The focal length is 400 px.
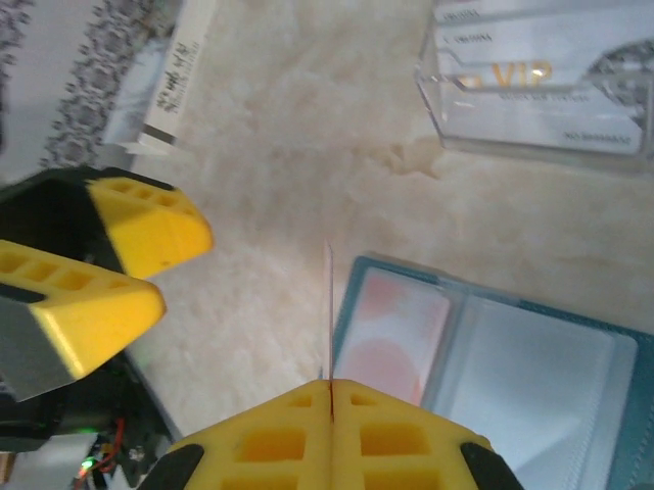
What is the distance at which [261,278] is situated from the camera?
32.7 cm

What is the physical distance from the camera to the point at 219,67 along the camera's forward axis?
482mm

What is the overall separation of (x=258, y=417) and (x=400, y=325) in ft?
0.509

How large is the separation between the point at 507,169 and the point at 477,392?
0.112 metres

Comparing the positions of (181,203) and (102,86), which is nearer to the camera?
(181,203)

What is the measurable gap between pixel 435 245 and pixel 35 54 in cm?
63.6

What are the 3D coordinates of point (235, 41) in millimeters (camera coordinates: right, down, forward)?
(-107, -244, 467)

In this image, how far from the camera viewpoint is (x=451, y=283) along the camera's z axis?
0.679ft

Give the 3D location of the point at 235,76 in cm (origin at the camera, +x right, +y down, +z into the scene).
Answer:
(-10.2, -19.4, 44.6)

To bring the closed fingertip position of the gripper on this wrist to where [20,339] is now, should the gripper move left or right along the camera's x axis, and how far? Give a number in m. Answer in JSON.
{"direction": "left", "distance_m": 0.104}

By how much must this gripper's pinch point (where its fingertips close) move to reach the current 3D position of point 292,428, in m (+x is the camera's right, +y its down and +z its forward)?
(-0.007, -0.004, -0.023)

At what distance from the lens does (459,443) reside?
0.063 m

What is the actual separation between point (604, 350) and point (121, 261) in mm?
226

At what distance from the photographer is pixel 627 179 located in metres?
0.169

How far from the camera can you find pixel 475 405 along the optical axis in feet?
0.594

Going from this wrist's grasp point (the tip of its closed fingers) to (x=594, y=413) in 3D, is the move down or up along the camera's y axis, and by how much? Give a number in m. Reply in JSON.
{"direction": "down", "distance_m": 0.027}

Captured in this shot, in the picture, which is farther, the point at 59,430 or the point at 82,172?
the point at 59,430

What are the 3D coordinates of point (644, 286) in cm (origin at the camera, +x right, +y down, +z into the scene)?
(12.5, 1.5, 15.7)

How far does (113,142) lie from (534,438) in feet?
2.007

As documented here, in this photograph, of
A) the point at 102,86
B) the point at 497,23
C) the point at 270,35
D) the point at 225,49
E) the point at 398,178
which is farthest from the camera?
the point at 102,86

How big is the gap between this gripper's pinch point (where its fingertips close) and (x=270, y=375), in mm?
212

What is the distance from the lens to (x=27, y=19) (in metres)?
0.543

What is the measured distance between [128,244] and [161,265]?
0.065 feet

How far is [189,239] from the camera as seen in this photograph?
19.8 centimetres

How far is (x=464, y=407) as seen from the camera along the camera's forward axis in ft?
0.604

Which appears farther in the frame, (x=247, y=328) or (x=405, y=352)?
(x=247, y=328)

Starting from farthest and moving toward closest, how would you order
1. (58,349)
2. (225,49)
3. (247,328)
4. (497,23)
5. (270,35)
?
1. (225,49)
2. (270,35)
3. (247,328)
4. (497,23)
5. (58,349)
